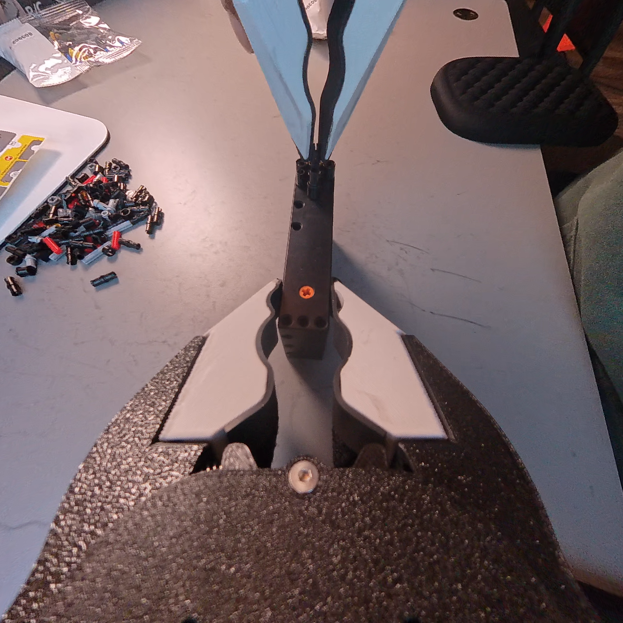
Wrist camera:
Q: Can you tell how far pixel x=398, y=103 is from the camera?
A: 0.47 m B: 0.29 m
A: B: 0.29 m
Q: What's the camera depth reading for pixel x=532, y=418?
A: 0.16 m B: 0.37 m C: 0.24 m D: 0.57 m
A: A: 0.16 m
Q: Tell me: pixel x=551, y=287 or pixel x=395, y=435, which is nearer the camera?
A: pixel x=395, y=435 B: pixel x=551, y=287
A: A: pixel x=395, y=435
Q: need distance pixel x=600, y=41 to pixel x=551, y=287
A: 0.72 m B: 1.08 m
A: B: 1.08 m
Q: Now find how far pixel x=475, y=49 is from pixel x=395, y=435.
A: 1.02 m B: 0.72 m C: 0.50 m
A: C: 0.50 m
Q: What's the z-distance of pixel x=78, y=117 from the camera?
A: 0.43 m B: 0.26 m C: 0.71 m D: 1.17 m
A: B: 0.26 m
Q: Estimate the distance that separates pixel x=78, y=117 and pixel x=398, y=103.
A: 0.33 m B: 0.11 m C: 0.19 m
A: A: 0.33 m
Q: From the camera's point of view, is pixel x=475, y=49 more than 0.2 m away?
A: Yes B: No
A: A: Yes
